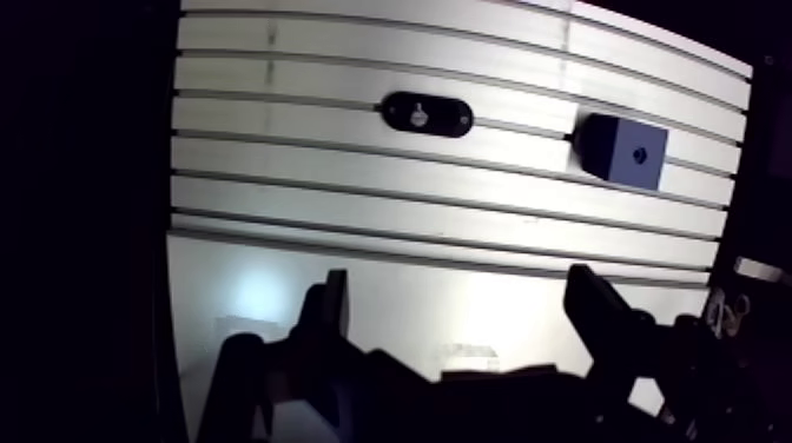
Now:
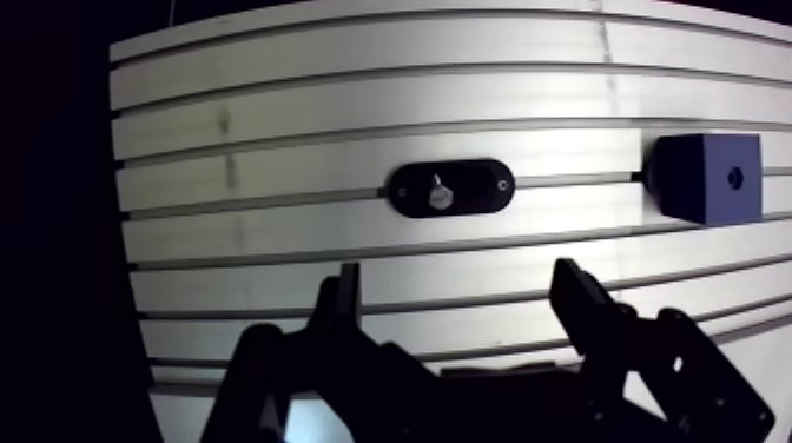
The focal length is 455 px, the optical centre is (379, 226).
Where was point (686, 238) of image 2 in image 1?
[598, 193]
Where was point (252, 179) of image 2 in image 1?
[285, 81]
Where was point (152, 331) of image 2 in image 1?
[180, 185]
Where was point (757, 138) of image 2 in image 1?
[666, 132]
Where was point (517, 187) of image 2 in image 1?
[475, 124]
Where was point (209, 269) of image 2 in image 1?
[238, 142]
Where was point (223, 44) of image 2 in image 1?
out of view
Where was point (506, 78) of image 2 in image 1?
[483, 46]
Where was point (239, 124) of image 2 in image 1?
[283, 39]
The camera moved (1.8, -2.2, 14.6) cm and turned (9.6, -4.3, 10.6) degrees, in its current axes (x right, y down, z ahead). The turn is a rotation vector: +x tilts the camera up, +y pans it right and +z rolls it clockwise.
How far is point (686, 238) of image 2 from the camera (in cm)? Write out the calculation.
In image 1: (598, 193)
Lens distortion: too large to triangulate
Depth ≈ 36.8 cm
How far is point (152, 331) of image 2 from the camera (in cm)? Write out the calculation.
In image 1: (180, 185)
Lens distortion: too large to triangulate
Depth ≈ 40.0 cm
